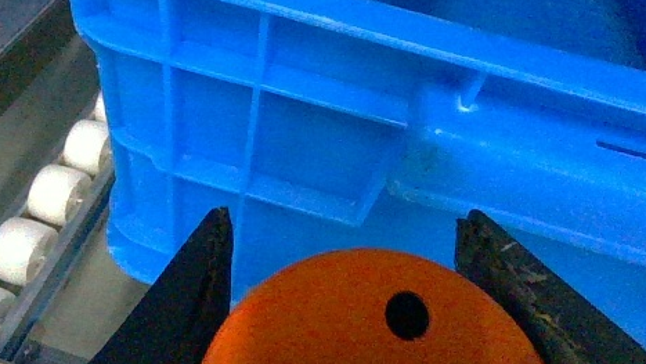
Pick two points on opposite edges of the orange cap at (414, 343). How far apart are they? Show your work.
Physical size ≈ 4.1 cm
Endpoints: (210, 343), (531, 343)
Apparent size = 531 − 210 = 321 px
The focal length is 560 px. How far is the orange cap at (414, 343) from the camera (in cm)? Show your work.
Depth = focal length × physical size / apparent size = 560 × 4.1 / 321 = 7.2 cm
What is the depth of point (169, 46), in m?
0.149
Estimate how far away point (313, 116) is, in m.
0.146
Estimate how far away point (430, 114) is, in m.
0.131
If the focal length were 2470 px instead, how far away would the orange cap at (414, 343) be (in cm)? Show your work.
Depth = focal length × physical size / apparent size = 2470 × 4.1 / 321 = 31.5 cm
